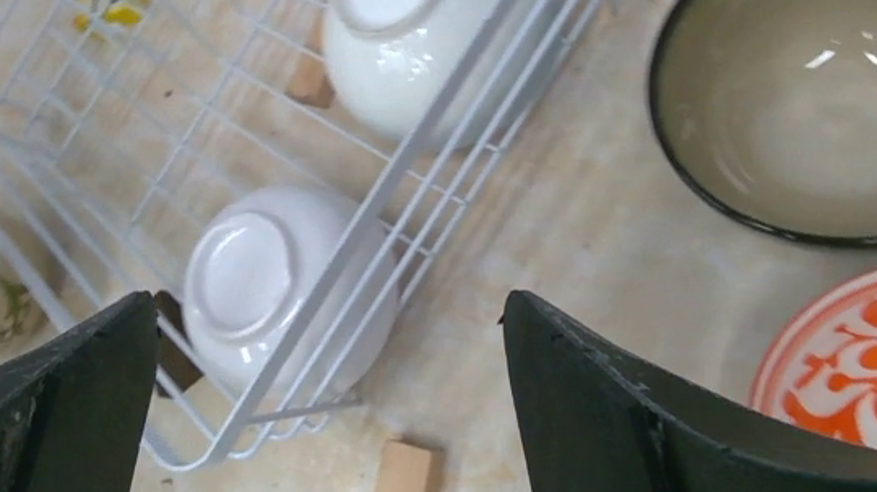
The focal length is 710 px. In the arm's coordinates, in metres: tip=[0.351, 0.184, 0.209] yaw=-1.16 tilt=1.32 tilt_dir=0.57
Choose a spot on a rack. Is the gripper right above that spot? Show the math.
Rack: pixel (108, 127)
Where the gripper would land: (568, 412)
Gap right in the image ≈ -0.319 m
Gap up in the image ≈ 0.229 m
Image right, in the arm's axes = (cos(yaw), sin(yaw)) = (cos(-1.16), sin(-1.16)) = (0.399, -0.917)
Image up, in the arm's axes = (-sin(yaw), cos(yaw)) = (0.917, 0.399)
Move = gap right × image right + gap up × image up = -0.319 × (0.399, -0.917) + 0.229 × (0.917, 0.399) = (0.083, 0.384) m
New position = tip + move = (0.351, 0.184) + (0.083, 0.384) = (0.434, 0.568) m
Length of the move = √(0.083² + 0.384²) = 0.393 m
Lined up (within 0.02 m)? 0.393 ≥ 0.02, so no
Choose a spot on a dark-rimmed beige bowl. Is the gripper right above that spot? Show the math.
Dark-rimmed beige bowl: pixel (843, 65)
Where the gripper would land: (568, 412)
Gap right in the image ≈ 0.128 m
Gap up in the image ≈ 0.121 m
Image right, in the arm's axes = (cos(yaw), sin(yaw)) = (cos(-1.16), sin(-1.16)) = (0.399, -0.917)
Image up, in the arm's axes = (-sin(yaw), cos(yaw)) = (0.917, 0.399)
Move = gap right × image right + gap up × image up = 0.128 × (0.399, -0.917) + 0.121 × (0.917, 0.399) = (0.162, -0.069) m
New position = tip + move = (0.351, 0.184) + (0.162, -0.069) = (0.513, 0.115) m
Length of the move = √(0.162² + (-0.069)²) = 0.176 m
Lined up (within 0.02 m)? 0.176 ≥ 0.02, so no
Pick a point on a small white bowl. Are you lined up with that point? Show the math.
Small white bowl: pixel (260, 257)
Where the gripper would land: (568, 412)
Gap right in the image ≈ -0.109 m
Gap up in the image ≈ 0.065 m
Image right, in the arm's axes = (cos(yaw), sin(yaw)) = (cos(-1.16), sin(-1.16)) = (0.399, -0.917)
Image up, in the arm's axes = (-sin(yaw), cos(yaw)) = (0.917, 0.399)
Move = gap right × image right + gap up × image up = -0.109 × (0.399, -0.917) + 0.065 × (0.917, 0.399) = (0.016, 0.126) m
New position = tip + move = (0.351, 0.184) + (0.016, 0.126) = (0.367, 0.310) m
Length of the move = √(0.016² + 0.126²) = 0.127 m
Lined up (within 0.02 m)? 0.127 ≥ 0.02, so no
